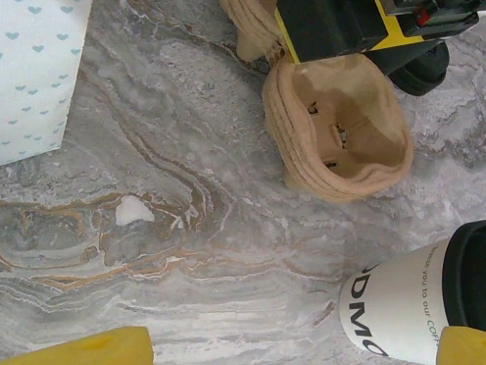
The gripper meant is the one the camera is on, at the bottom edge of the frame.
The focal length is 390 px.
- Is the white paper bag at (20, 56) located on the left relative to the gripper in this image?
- Yes
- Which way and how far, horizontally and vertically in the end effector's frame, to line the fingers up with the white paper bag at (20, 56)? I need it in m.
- Left 0.093 m; up 0.061 m
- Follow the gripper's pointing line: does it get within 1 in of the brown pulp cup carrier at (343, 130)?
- No
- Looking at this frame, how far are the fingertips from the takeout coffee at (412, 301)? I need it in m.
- 0.145 m
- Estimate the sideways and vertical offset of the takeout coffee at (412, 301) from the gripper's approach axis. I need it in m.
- Right 0.068 m; down 0.073 m
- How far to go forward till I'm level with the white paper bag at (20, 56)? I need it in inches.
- 2.6 in
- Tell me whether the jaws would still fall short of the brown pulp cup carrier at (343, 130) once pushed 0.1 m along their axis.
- Yes
